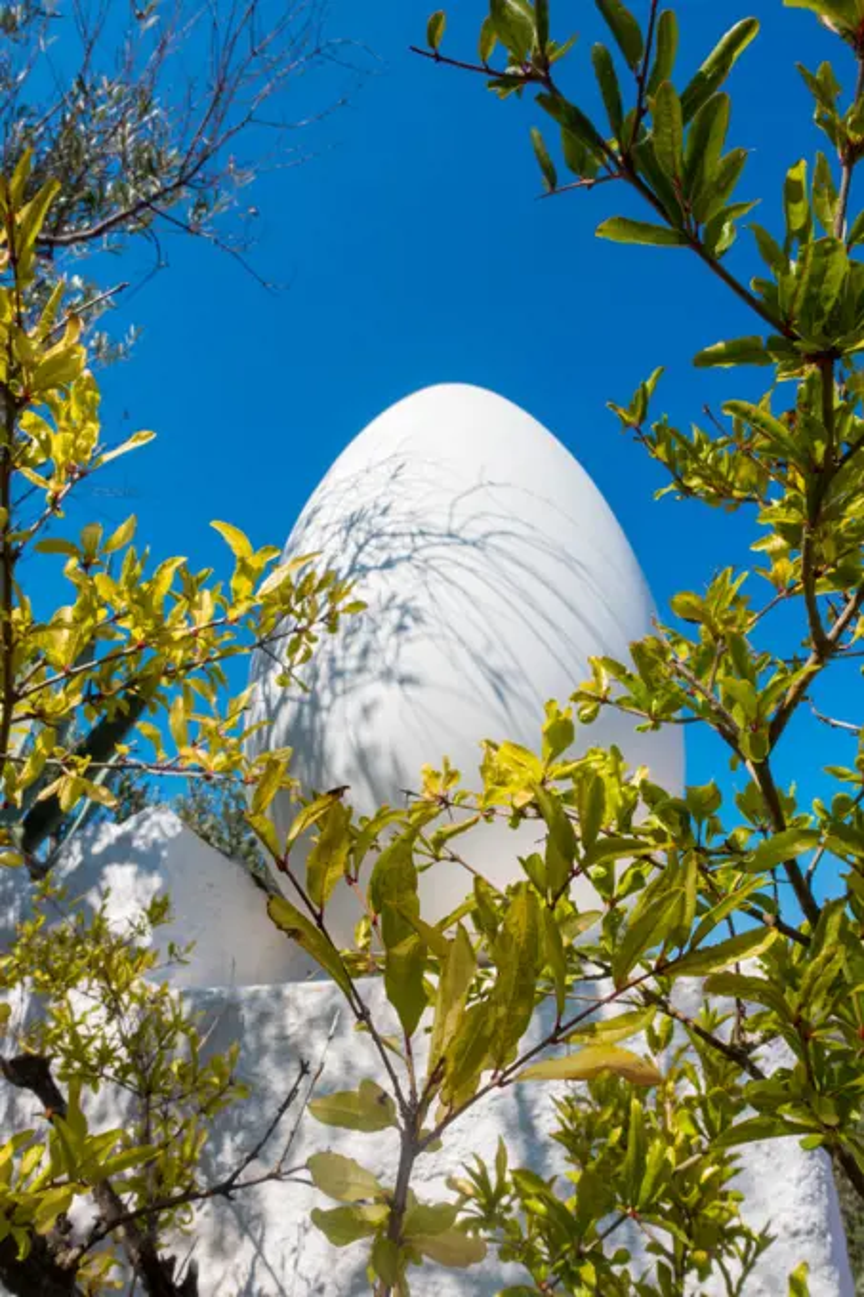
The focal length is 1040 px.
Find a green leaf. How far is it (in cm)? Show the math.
Position in the image: (401, 929)
Edges: (393, 842), (411, 1034)
Span in pixels = √((411 - 393)² + (1034 - 842)²) = 193 px
Real span ≈ 6.0 cm
Distance = focal length · real span / span in pixels = 1040 · 6.0 / 193 = 32.3 cm
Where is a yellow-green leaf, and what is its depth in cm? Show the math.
Position in the image: (451, 994)
Edges: (430, 1074), (464, 929)
Span in pixels = √((464 - 430)² + (1074 - 929)²) = 149 px
Real span ≈ 4.6 cm
Distance = focal length · real span / span in pixels = 1040 · 4.6 / 149 = 32.1 cm
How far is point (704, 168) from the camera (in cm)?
38.7
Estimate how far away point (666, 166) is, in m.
0.384
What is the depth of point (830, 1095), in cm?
46.1
